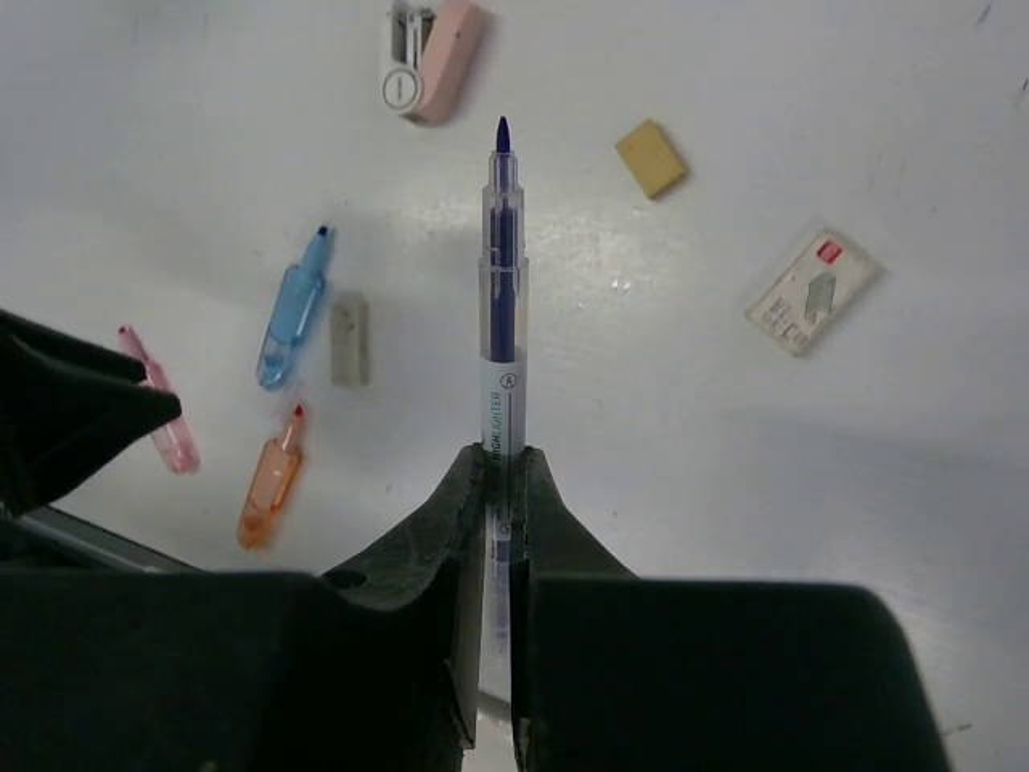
How long would the white eraser at column 830, row 272 be if I held it up to a ruler?
1. 0.05 metres
2. 0.01 metres
3. 0.02 metres
1.
Width of the white eraser at column 830, row 272 please.
1. 0.13 metres
2. 0.06 metres
3. 0.03 metres
3.
What depth would a depth sensor at the camera report for the grey eraser at column 348, row 317?
1. 0.23 metres
2. 0.14 metres
3. 0.08 metres
4. 0.39 metres
4.
